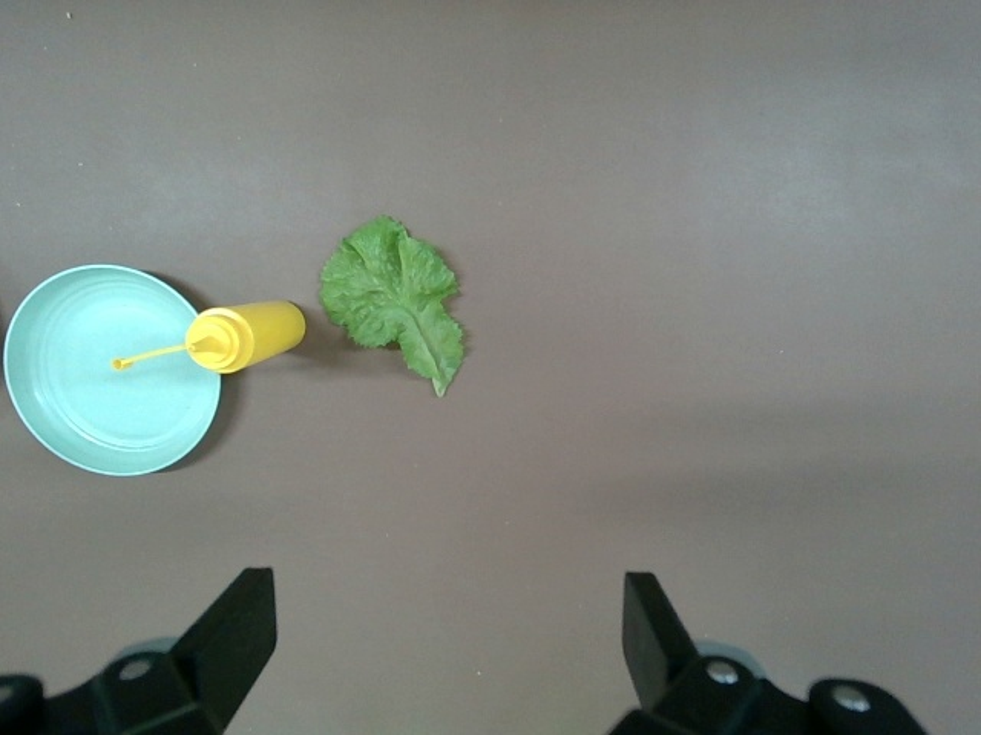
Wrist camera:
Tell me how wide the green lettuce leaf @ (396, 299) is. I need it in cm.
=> 10.4 centimetres
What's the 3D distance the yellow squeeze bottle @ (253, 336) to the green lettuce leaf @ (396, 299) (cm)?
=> 14.9 centimetres
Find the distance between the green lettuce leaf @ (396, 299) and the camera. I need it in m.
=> 0.546 metres
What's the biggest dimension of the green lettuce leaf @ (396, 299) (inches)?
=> 5.8 inches
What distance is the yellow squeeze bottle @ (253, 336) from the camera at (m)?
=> 0.431 metres
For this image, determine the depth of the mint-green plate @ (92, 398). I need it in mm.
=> 567 millimetres
